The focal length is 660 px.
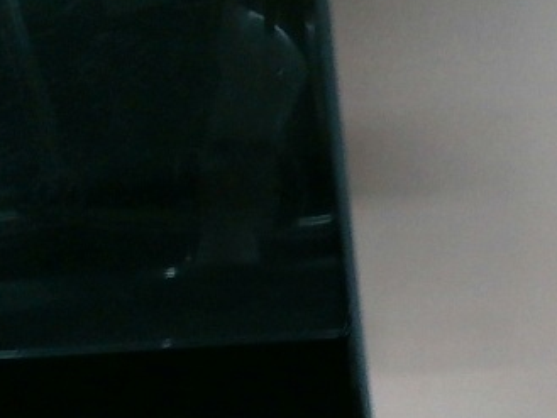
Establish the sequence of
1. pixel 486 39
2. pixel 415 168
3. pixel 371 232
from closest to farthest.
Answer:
pixel 486 39
pixel 415 168
pixel 371 232

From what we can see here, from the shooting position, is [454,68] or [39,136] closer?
[454,68]

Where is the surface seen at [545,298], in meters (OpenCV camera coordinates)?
(0.154, 0.052, 0.364)

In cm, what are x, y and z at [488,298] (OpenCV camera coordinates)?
(12.1, 5.2, 36.9)

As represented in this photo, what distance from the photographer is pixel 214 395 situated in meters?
0.352

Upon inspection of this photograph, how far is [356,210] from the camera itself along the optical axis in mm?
352

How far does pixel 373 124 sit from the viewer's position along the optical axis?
1.073ft

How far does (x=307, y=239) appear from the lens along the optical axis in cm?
35.4

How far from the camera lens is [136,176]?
1.135ft

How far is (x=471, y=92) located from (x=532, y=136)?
0.039 metres

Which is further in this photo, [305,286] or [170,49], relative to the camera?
[305,286]

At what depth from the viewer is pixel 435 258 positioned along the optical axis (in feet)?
1.179

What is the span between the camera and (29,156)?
34.6 cm

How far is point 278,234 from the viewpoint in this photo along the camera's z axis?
354mm

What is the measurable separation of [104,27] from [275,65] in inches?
3.13

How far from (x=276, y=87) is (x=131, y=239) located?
0.119m

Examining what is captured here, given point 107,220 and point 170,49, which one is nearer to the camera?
point 170,49

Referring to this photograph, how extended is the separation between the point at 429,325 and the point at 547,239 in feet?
0.283

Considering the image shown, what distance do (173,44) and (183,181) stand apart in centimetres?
7.0

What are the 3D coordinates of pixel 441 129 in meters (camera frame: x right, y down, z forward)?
(0.081, -0.039, 0.324)

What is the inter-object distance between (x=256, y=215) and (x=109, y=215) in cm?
7.9

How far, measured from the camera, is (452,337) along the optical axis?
1.265 ft

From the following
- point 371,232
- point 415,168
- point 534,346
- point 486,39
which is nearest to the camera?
point 486,39
